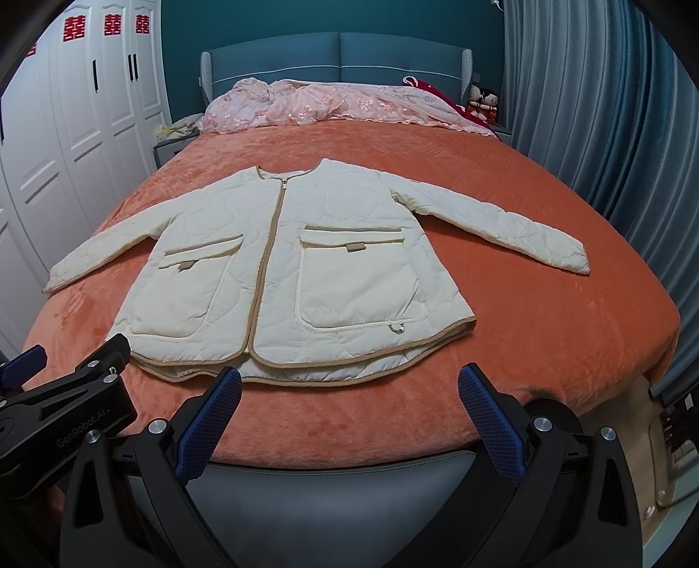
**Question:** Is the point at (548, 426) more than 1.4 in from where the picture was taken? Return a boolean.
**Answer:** True

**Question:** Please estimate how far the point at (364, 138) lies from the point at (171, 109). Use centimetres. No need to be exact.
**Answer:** About 185 cm

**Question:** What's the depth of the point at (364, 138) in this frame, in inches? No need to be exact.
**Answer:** About 38 in

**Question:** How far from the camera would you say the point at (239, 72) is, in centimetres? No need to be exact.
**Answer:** About 127 cm

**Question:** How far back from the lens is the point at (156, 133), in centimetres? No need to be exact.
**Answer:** About 142 cm

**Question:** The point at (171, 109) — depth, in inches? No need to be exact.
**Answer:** About 58 in

